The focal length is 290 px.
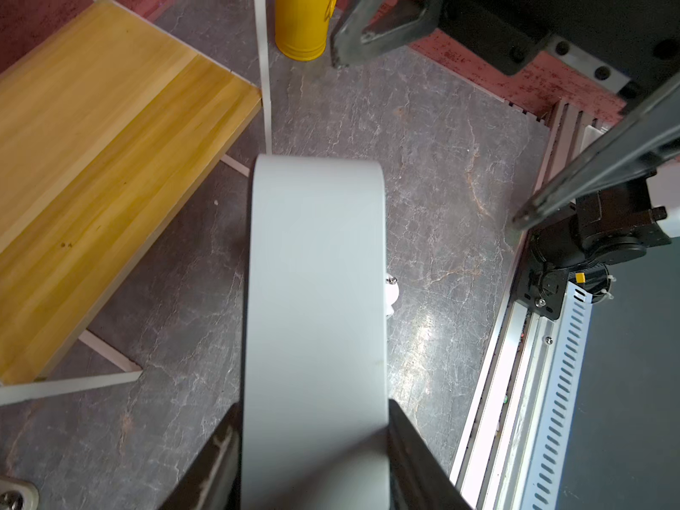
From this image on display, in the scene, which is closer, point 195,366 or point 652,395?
point 195,366

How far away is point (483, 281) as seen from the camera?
45.0cm

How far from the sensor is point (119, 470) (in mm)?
289

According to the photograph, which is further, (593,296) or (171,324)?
(593,296)

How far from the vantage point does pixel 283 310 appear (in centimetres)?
8.0

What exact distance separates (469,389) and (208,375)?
0.338 m

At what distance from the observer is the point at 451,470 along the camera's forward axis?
0.365 m

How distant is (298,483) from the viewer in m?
0.074

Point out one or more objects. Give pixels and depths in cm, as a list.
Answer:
- yellow pen cup (302, 30): 46.1 cm

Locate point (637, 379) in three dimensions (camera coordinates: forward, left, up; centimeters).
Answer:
(45.2, -42.1, -16.6)

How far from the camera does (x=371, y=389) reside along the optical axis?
0.081 m

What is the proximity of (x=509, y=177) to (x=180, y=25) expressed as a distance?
627 mm

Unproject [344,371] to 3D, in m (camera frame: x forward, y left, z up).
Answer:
(0.080, -0.001, -0.030)

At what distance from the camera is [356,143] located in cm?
47.9

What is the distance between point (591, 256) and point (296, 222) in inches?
17.74

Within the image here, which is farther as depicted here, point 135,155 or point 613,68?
point 135,155

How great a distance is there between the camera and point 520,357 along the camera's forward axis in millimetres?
426

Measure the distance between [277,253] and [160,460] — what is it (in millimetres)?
355
